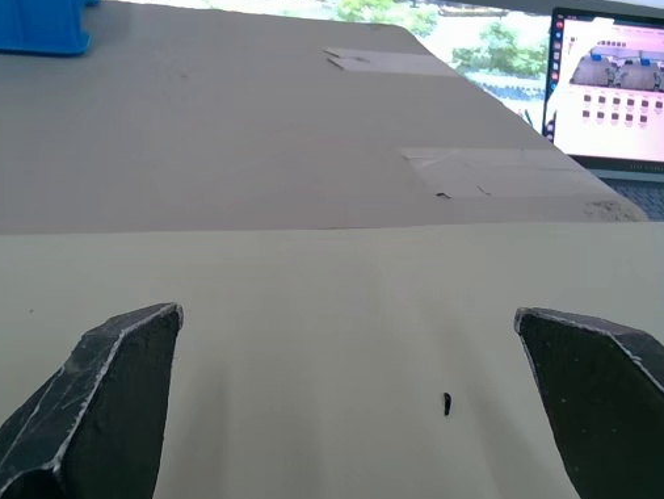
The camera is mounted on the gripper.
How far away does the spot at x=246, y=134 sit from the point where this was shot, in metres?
0.267 metres
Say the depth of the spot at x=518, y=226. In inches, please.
9.2 inches
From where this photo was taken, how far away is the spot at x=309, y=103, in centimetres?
32.2 centimetres
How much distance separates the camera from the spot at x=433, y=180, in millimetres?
258 millimetres
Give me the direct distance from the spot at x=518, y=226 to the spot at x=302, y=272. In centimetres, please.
11.1 centimetres
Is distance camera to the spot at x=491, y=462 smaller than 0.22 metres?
Yes
